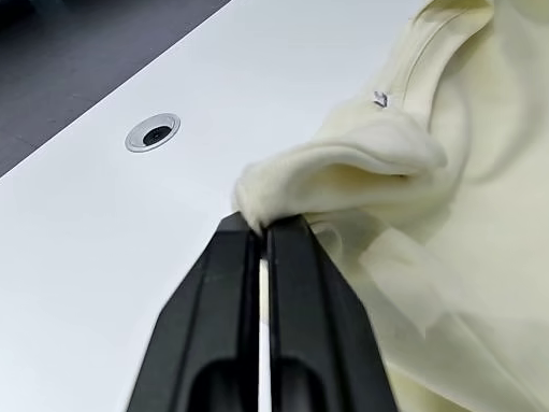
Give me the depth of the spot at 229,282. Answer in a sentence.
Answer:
In camera coordinates, the spot at 229,282 has a depth of 67 mm.
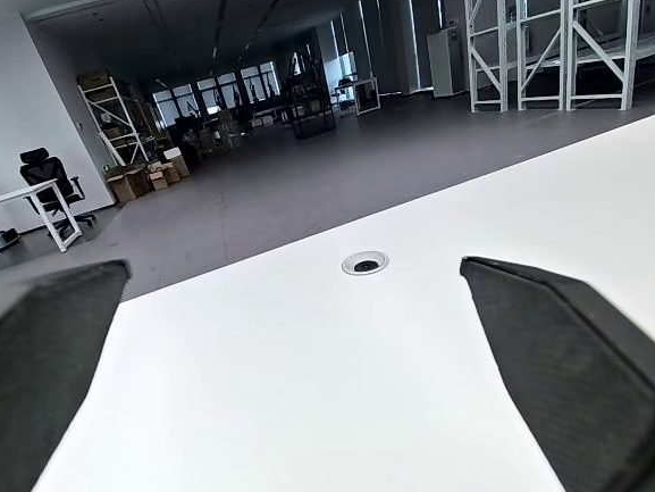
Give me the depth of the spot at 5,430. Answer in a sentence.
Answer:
In camera coordinates, the spot at 5,430 has a depth of 57 mm.
